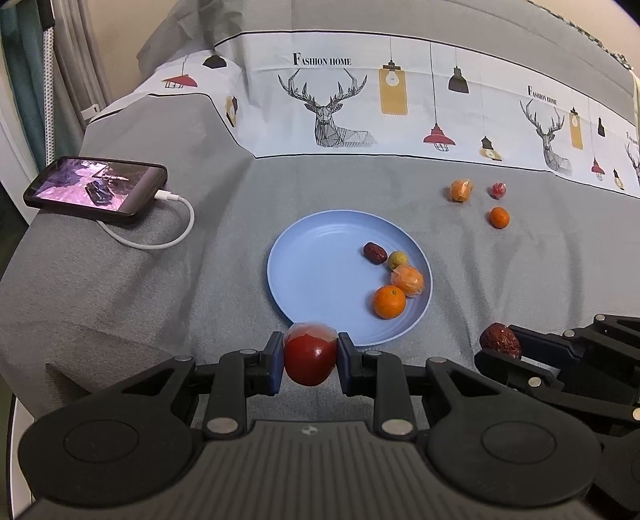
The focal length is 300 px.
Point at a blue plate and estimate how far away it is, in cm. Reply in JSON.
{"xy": [320, 272], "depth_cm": 36.6}
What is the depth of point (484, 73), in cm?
51.9
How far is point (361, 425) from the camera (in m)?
0.06
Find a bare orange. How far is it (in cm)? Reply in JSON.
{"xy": [389, 301], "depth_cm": 31.8}
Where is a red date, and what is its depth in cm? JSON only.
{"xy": [375, 253], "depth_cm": 37.2}
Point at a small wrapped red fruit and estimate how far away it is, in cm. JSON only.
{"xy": [498, 190], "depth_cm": 46.9}
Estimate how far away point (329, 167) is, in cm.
51.6
